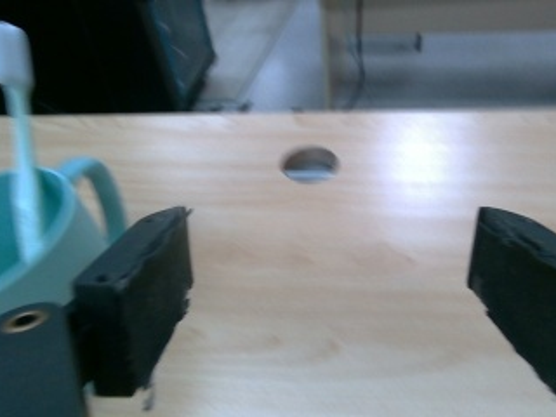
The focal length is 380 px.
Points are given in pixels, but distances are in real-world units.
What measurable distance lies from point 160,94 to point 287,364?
1498 millimetres

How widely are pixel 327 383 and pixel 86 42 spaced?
4.440 feet

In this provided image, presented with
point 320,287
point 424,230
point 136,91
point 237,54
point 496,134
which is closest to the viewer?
point 320,287

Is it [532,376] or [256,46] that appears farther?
[256,46]

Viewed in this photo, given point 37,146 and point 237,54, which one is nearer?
point 37,146

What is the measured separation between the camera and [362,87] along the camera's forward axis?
1.739m

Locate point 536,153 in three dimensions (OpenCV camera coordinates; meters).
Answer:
(0.211, -0.045, 0.295)

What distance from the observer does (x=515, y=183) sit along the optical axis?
275mm

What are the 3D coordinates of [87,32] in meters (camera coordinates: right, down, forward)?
(-0.603, -0.562, 1.231)

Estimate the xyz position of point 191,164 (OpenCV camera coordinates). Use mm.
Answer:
(-78, -41, 353)

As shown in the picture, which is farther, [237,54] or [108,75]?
[237,54]

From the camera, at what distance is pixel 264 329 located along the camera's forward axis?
0.223 metres

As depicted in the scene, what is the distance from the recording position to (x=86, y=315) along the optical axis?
0.064 metres

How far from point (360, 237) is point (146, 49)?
1.390 meters

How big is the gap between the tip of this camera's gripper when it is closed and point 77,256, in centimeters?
12.1

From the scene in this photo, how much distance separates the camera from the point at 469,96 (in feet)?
5.124

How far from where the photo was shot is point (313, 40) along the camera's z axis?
88.18 inches

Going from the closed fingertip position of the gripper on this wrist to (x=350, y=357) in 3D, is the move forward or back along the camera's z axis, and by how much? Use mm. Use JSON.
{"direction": "forward", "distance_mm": 91}

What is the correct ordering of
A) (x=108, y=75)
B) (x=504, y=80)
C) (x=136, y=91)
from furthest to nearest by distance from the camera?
(x=504, y=80), (x=136, y=91), (x=108, y=75)

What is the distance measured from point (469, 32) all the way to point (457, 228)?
1.253 metres

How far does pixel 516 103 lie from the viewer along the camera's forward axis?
1479mm

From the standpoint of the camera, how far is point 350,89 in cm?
173.7

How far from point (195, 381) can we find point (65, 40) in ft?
4.427

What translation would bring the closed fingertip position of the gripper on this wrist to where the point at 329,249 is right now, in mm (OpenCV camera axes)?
(20, 21, 145)

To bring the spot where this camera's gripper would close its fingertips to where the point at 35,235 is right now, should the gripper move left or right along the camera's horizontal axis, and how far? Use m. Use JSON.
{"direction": "left", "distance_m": 0.117}

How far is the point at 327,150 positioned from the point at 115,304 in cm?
29.2

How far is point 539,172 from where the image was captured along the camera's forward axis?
279mm
